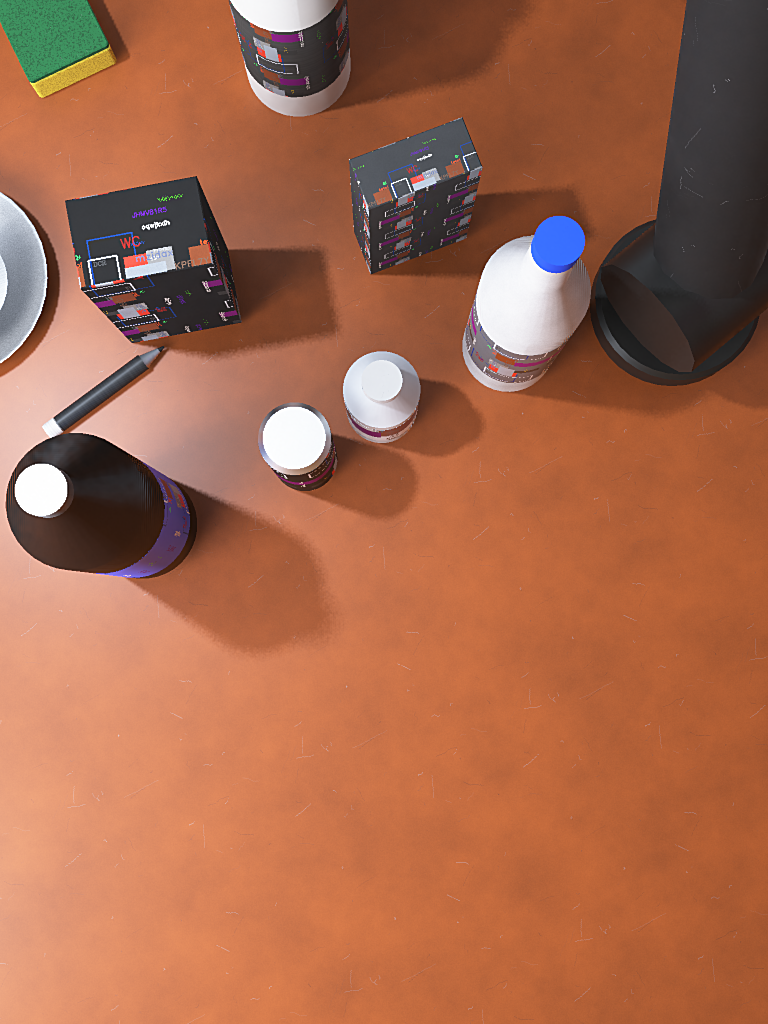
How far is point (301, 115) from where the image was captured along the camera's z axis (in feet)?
3.445

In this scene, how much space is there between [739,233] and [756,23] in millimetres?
215

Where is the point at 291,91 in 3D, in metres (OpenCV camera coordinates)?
(-0.074, -0.338, 1.001)

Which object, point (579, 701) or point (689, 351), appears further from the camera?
point (579, 701)

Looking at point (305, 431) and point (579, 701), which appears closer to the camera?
point (305, 431)

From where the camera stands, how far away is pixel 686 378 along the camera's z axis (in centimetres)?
100.4

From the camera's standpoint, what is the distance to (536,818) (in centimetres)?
100.8

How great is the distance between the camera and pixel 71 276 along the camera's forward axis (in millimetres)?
1041

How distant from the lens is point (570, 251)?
73.7 cm

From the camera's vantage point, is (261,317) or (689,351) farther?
(261,317)

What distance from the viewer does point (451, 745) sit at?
1013mm

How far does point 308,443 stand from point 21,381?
0.289 m

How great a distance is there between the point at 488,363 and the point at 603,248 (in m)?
0.174

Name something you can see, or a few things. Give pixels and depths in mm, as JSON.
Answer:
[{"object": "box", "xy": [154, 259], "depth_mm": 860}]

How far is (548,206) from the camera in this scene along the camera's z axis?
104.7cm

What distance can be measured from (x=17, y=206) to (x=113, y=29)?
177 mm

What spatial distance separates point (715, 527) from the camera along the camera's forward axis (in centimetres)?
102.7

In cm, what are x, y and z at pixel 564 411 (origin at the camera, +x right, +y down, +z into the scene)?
(15.0, -8.3, 103.4)
